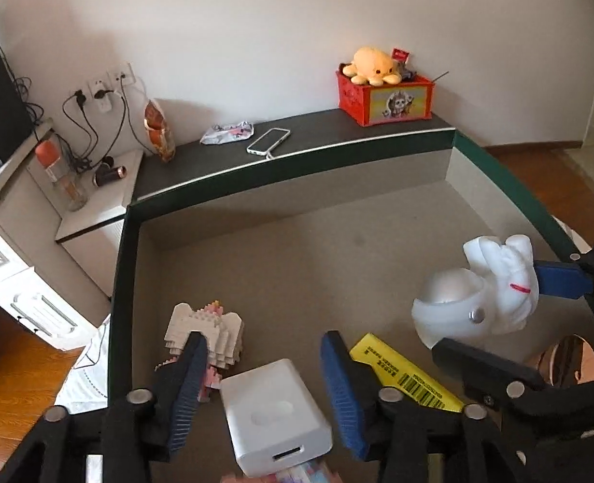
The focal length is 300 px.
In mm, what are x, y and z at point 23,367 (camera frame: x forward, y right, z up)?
(815, -1208, -550)

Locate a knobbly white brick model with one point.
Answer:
(206, 331)

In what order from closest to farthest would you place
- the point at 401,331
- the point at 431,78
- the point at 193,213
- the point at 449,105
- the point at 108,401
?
1. the point at 108,401
2. the point at 401,331
3. the point at 193,213
4. the point at 431,78
5. the point at 449,105

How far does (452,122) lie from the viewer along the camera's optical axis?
1.32m

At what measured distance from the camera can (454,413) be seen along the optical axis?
68 millimetres

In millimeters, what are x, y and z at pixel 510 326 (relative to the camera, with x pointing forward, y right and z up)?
(115, 107, -38)

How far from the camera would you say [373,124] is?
3.275ft

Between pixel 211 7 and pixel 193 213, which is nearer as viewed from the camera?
pixel 193 213

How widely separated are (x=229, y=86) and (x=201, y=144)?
23.9 centimetres

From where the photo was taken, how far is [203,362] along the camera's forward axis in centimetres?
9.9

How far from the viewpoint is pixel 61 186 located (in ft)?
2.33

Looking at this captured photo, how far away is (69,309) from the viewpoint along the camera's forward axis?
0.74m

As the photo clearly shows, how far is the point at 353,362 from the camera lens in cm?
9.3

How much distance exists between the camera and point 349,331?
16.9 cm

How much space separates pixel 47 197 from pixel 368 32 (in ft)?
4.22

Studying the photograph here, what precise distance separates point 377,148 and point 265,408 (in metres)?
0.19

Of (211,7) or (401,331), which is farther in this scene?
(211,7)

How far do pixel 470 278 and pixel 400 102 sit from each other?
3.390 ft

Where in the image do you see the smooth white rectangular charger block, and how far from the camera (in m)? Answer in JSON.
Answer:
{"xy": [274, 416], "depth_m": 0.106}
